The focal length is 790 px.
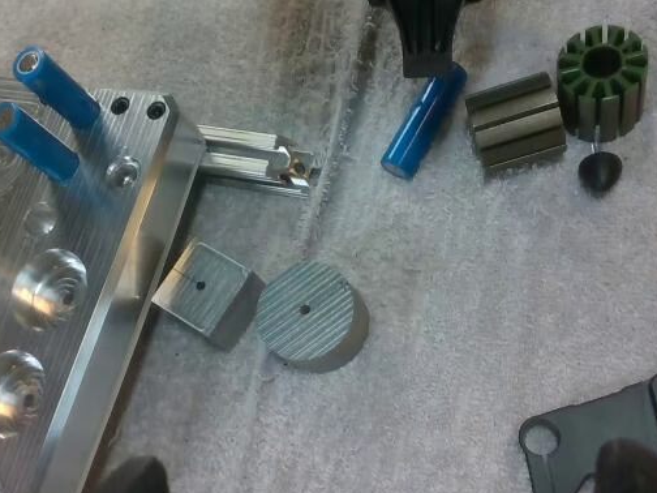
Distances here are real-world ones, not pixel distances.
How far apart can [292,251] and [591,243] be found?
152 millimetres

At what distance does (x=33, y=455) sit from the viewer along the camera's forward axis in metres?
0.360

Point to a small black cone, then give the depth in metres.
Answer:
[600,171], 0.375 metres

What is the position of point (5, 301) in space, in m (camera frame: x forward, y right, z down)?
(0.394, -0.158, 0.027)

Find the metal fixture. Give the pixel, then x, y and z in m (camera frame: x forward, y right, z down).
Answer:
(110, 275), at (0.384, -0.105, 0.014)

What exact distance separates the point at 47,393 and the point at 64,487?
45mm

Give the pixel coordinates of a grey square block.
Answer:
(206, 292)

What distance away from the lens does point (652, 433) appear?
1.072 feet

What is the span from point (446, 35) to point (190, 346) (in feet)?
0.674

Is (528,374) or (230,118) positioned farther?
(230,118)

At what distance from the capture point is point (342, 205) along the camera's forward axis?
425 mm

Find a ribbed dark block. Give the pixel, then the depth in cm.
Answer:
(512, 123), 37.7 cm

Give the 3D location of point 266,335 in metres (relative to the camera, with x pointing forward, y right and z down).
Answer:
(0.380, -0.030, 0.043)

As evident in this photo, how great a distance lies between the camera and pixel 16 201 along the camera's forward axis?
41.5cm

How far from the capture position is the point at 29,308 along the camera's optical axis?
1.278ft

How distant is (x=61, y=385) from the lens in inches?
14.54

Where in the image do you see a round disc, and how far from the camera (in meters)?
(310, 314), 0.377 meters

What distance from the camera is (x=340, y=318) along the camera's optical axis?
37.2cm

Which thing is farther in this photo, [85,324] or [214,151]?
[214,151]

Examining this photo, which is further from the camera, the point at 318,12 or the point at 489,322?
the point at 318,12

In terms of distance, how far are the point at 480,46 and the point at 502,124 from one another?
0.077 m

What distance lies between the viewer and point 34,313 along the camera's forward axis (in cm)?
38.7

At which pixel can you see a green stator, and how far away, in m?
(602,73), 0.371 m
